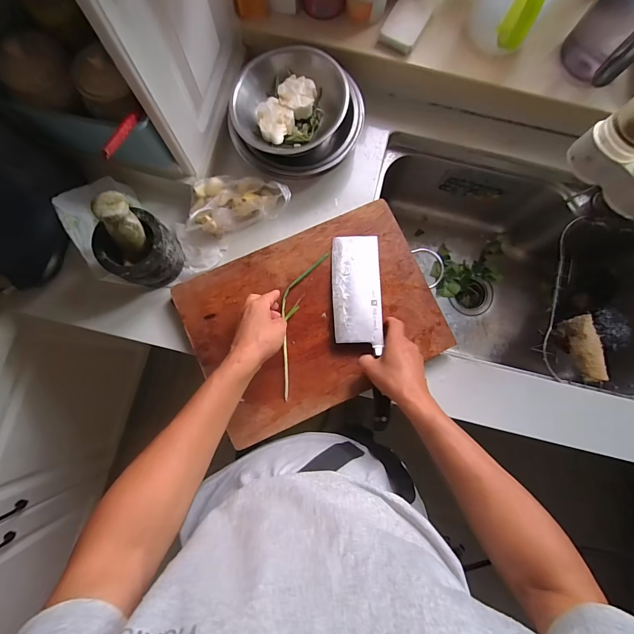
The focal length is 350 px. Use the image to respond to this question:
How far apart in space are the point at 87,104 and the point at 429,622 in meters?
0.664

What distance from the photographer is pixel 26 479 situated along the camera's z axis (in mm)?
775

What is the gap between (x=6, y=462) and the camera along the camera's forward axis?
71.6 cm

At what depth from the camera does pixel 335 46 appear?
595mm

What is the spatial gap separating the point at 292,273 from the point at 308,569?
16.67 inches

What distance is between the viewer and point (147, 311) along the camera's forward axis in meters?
0.595

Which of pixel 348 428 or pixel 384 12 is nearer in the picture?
pixel 384 12

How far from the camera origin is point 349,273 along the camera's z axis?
0.582m

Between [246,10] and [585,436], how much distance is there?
0.920 metres

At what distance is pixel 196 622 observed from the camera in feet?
0.674

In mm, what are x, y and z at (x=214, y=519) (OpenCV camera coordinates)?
(-103, 203, 353)

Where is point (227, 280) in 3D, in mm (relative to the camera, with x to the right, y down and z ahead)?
(-147, -60, 580)

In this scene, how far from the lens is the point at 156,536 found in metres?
0.333

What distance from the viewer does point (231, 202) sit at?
594 mm

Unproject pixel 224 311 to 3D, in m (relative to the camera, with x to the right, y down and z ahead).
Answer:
(-0.150, -0.008, 0.574)

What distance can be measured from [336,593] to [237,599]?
0.064 m

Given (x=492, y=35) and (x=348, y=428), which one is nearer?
(x=492, y=35)

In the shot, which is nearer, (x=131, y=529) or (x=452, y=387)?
(x=131, y=529)

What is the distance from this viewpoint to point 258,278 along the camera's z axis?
58.4 centimetres

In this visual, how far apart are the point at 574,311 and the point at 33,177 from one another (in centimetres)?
104.5

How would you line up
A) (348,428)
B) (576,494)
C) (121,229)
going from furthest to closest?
1. (348,428)
2. (576,494)
3. (121,229)

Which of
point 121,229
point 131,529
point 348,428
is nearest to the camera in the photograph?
point 131,529

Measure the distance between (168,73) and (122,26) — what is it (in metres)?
0.104
